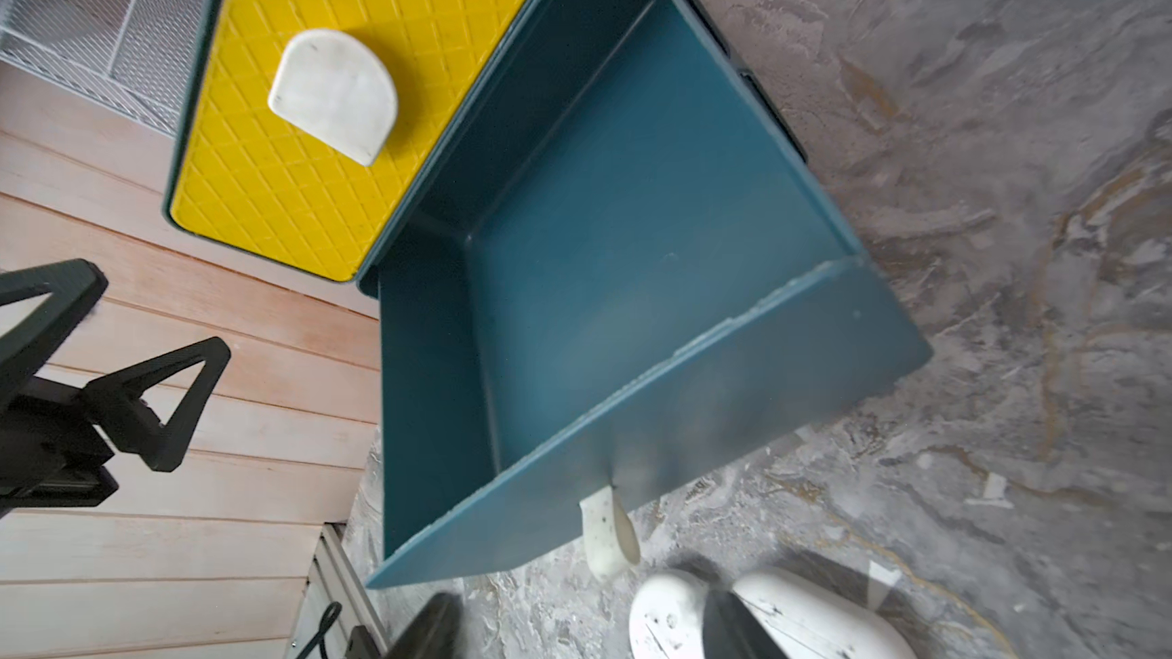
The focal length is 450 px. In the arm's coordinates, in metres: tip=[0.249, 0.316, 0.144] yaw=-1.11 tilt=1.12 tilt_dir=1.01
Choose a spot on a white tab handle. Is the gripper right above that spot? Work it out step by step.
White tab handle: pixel (608, 533)
Where the gripper would land: (813, 597)
Gap right in the picture ≈ -0.018 m
Gap up in the picture ≈ 0.017 m
Picture right, in the arm's axes = (cos(yaw), sin(yaw)) = (cos(-1.11), sin(-1.11)) = (0.445, -0.896)
Picture up, in the arm's axes = (-sin(yaw), cos(yaw)) = (0.896, 0.445)
Move = gap right · picture right + gap up · picture up = -0.018 · (0.445, -0.896) + 0.017 · (0.896, 0.445) = (0.007, 0.024) m
Goal = tip + move = (0.249, 0.316) + (0.007, 0.024) = (0.256, 0.340) m
Distance to move = √(0.007² + 0.024²) = 0.025 m
Lined up (within 0.02 m)? 0.025 ≥ 0.02, so no
